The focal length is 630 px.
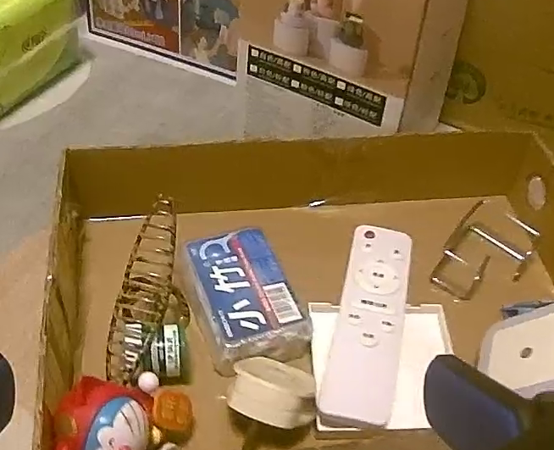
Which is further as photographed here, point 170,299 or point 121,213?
point 121,213

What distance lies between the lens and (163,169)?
0.404m

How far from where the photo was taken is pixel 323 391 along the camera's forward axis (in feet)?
1.065

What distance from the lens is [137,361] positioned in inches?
12.40

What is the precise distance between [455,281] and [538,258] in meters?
0.076

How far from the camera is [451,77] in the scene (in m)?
0.522

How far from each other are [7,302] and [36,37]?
9.66 inches

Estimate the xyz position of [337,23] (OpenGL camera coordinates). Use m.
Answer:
(0.040, 0.129, -0.391)

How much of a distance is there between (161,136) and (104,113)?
2.35 inches

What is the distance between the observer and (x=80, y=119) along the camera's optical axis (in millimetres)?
507

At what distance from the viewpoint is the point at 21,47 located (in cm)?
48.1

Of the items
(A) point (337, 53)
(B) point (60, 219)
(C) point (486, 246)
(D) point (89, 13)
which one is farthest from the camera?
(D) point (89, 13)

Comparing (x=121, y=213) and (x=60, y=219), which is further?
(x=121, y=213)

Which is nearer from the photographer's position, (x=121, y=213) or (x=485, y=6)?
(x=121, y=213)

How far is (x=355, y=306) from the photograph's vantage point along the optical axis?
1.202 ft

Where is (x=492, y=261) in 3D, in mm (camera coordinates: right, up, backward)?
(154, -26, -432)

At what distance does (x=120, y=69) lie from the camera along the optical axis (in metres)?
0.566

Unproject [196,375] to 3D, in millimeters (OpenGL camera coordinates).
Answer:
(-45, -85, -347)

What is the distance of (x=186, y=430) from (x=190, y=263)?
0.099 m

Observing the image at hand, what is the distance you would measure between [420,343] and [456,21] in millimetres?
239

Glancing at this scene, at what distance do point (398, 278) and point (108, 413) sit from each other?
0.659ft

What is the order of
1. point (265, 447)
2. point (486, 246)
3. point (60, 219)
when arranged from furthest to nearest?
point (486, 246)
point (60, 219)
point (265, 447)

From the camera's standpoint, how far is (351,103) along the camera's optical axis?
0.424m
